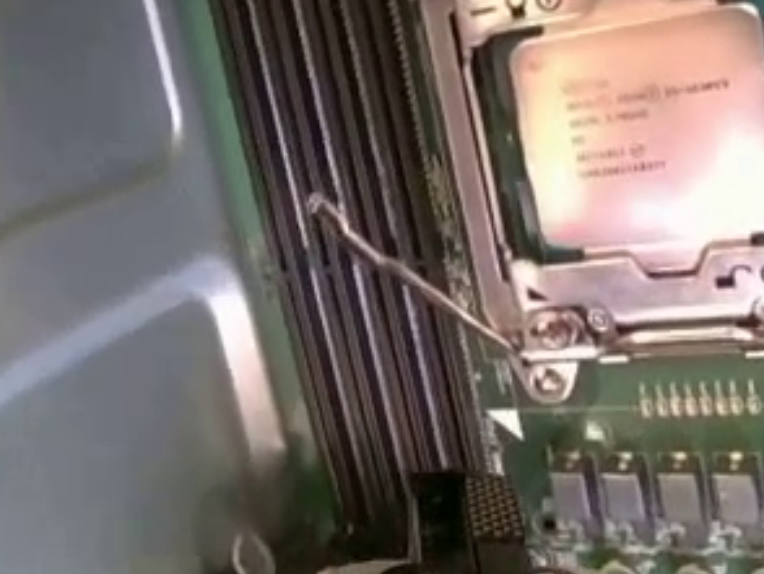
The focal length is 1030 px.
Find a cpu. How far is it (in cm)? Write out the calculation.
Location: (637, 133)
Endpoints: (630, 23), (675, 266)
Size in the image = sqrt((675 - 630)^2 + (266 - 23)^2) = 247 px
True size: about 4.2 cm
Depth = focal length * true size / size in the image = 1030 * 4.2 / 247 = 17.5 cm
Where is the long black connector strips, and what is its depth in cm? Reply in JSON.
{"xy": [331, 157], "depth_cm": 20.4}
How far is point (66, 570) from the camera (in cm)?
17.5
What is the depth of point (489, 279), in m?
0.196
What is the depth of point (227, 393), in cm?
21.9
